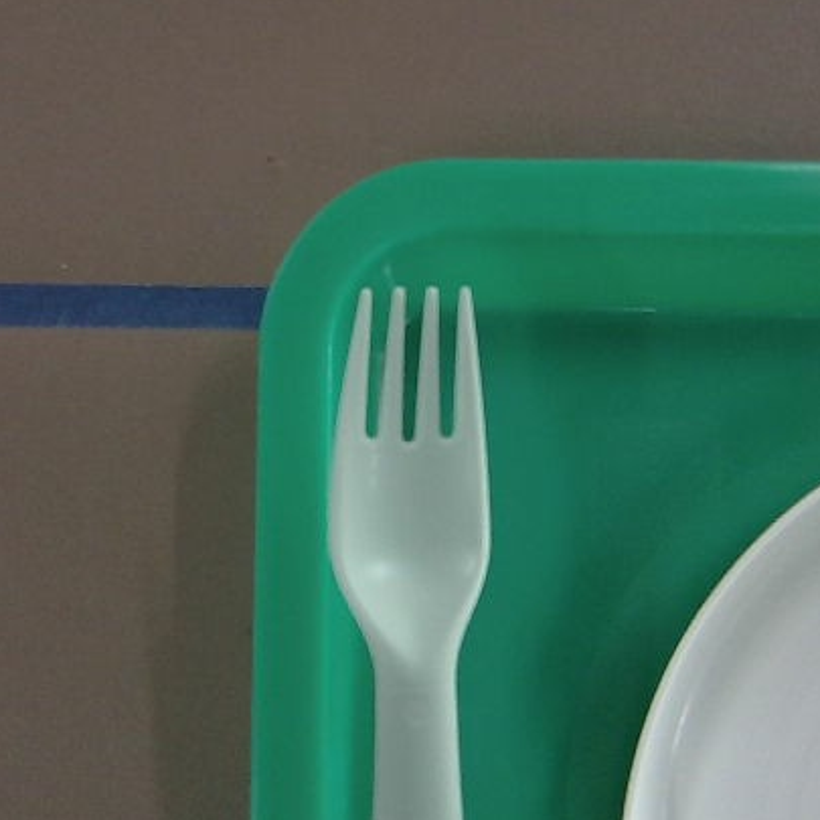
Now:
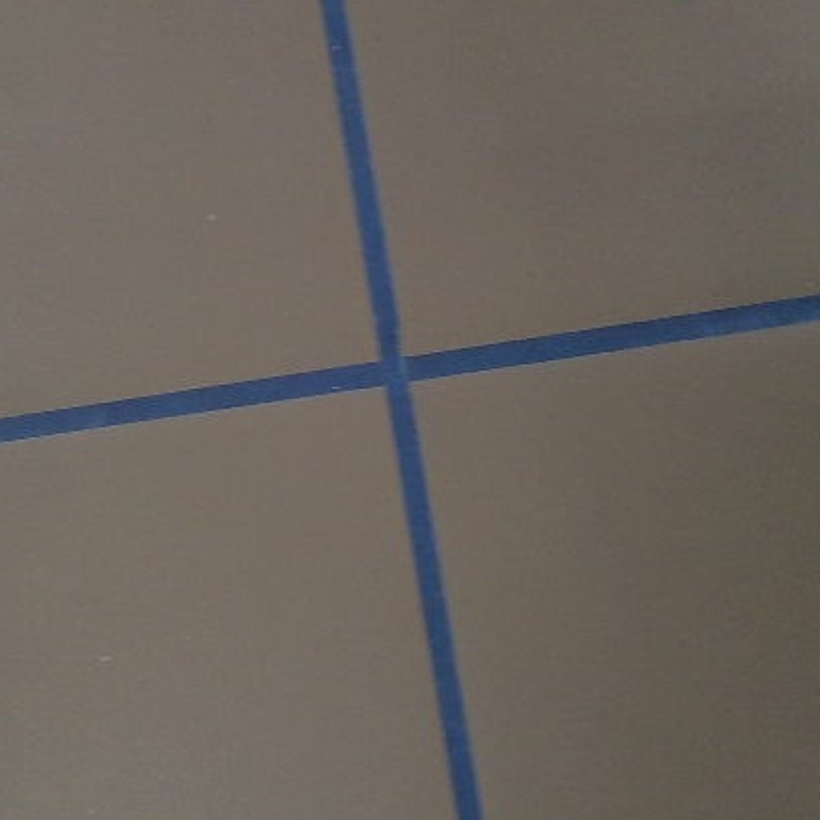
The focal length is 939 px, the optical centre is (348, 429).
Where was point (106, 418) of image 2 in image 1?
out of view
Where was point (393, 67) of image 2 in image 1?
out of view
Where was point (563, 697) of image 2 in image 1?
out of view
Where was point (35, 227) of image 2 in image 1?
out of view
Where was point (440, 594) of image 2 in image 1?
out of view
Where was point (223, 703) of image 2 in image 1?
out of view
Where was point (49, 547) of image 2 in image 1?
out of view
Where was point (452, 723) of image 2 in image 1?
out of view
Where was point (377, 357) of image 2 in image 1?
out of view
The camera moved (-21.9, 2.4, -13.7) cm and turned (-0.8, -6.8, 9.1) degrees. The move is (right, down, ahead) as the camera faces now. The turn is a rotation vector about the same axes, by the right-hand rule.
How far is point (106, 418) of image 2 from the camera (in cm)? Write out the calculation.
Match in image 1: out of view, so can't triangulate
Depth ≈ 39.2 cm
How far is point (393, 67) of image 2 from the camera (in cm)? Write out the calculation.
Match in image 1: out of view, so can't triangulate
Depth ≈ 38.0 cm
